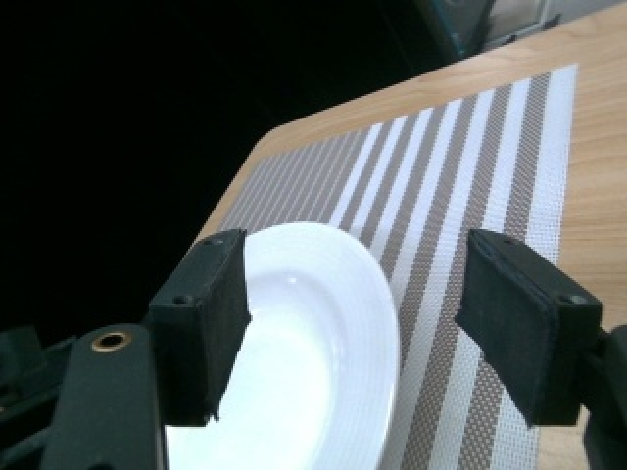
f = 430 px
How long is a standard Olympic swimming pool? A standard Olympic swimming pool is 50 metres long.
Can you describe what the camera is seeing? A white plate sits on a grey and white striped placemat on a light wooden table. The black jaws of a gripper reach in from the left and right, with the plate's rim between them. The area beyond the table's left edge is very dark.
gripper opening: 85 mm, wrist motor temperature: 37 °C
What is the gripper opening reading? 85 mm
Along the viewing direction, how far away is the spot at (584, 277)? 16.8 centimetres from the camera.
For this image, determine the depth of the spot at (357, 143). The spot at (357, 143) sits about 34.7 centimetres away.
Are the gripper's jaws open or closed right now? The gripper is open.
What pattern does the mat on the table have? Stripes
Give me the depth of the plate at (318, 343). It's roughly 23.3 centimetres from the lens.
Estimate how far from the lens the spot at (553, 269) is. About 8.1 centimetres from the camera.
